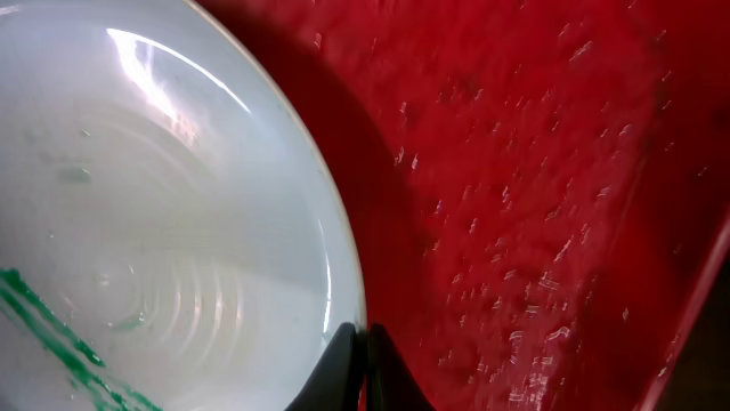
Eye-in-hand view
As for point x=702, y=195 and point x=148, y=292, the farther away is point x=148, y=292.
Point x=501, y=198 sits 9.8 cm from the camera.
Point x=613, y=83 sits 8.8 cm from the camera.
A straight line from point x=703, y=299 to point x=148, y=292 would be 15.4 cm long.
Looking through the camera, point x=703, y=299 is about 9.5 cm away.
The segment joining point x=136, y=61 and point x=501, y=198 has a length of 10.2 cm.
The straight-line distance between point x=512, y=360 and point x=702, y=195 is 6.4 cm.
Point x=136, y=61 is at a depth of 9.6 cm.
